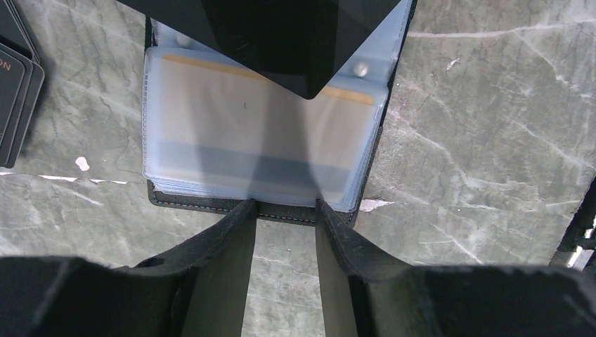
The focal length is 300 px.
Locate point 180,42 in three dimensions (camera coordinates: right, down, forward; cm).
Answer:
(-4.5, -5.0, 11.7)

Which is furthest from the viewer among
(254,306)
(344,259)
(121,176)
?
(254,306)

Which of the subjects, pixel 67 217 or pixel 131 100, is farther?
pixel 67 217

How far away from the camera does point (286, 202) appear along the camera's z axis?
147mm

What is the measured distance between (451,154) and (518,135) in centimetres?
3.2

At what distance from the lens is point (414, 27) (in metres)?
0.124

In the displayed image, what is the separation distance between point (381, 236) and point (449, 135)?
63 millimetres

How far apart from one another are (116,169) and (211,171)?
5.1cm

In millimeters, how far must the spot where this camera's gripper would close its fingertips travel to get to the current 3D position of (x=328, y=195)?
22

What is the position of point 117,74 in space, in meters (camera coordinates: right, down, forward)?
(-0.077, -0.041, 0.129)

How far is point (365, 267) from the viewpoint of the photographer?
71mm

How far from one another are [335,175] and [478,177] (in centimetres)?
7.4

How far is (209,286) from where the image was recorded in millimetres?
72

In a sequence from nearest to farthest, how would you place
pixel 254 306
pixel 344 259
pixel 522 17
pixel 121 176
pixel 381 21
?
pixel 344 259
pixel 381 21
pixel 522 17
pixel 121 176
pixel 254 306

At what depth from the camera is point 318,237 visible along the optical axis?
0.129 metres

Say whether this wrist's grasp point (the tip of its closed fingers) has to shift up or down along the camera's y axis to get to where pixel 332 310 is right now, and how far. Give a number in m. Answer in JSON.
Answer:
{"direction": "down", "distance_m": 0.020}

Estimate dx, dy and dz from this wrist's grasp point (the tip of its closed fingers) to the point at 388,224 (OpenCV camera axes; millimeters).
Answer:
(55, 11, 12)

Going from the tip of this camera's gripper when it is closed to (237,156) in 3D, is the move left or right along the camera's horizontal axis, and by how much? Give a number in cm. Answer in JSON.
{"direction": "left", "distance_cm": 2.0}

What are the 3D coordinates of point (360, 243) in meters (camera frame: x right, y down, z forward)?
(0.019, 0.022, 0.091)

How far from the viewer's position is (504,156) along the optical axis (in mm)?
147

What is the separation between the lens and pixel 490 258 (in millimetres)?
172

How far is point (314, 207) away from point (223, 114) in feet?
0.207

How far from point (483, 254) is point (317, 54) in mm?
147

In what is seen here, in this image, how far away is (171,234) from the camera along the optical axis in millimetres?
161

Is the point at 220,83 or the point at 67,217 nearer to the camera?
the point at 220,83

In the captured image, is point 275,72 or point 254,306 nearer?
point 275,72

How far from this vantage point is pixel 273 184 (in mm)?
141
